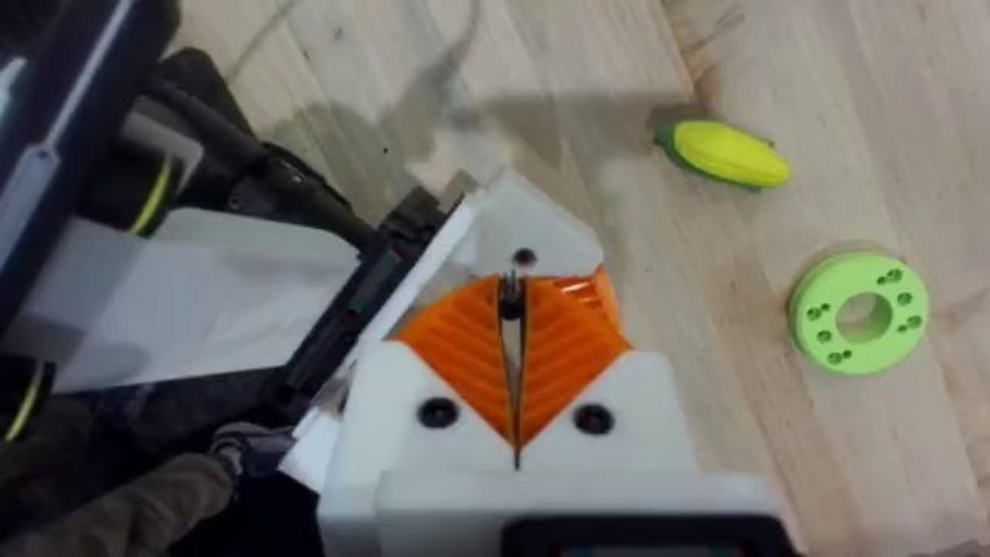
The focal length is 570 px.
Along the viewing direction, how far away is the yellow toy corn? No need to be exact.
About 14 inches
i wonder if the yellow toy corn is wider than 0.6 inches
Yes or no?
Yes
Determine the length of the yellow toy corn. No need to be exact.
About 4 inches
